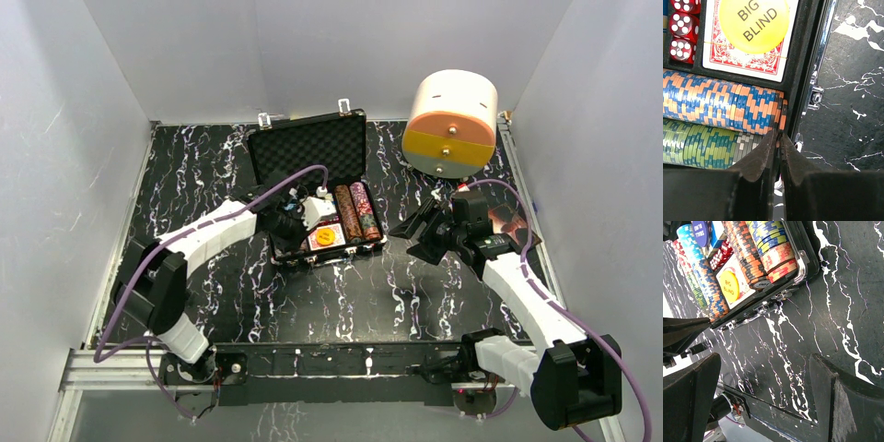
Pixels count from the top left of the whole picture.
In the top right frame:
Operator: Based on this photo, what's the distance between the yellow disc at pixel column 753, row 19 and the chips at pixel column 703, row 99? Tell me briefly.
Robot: Around 6.8 centimeters, point to point.
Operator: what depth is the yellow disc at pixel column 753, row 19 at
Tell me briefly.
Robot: Roughly 13.9 centimeters.
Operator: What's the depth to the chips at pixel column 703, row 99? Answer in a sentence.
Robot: That's 15.0 centimeters.
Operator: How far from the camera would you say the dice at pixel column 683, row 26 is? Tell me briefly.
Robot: Approximately 14.9 centimeters.
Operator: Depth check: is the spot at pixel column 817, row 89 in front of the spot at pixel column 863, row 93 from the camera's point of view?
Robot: Yes.
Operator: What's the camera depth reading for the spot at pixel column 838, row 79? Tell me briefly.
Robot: Roughly 19.2 centimeters from the viewpoint.
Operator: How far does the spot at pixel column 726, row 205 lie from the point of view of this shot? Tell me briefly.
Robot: Maybe 3.3 centimeters.
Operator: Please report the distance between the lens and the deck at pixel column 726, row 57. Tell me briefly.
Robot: Close to 15.8 centimeters.
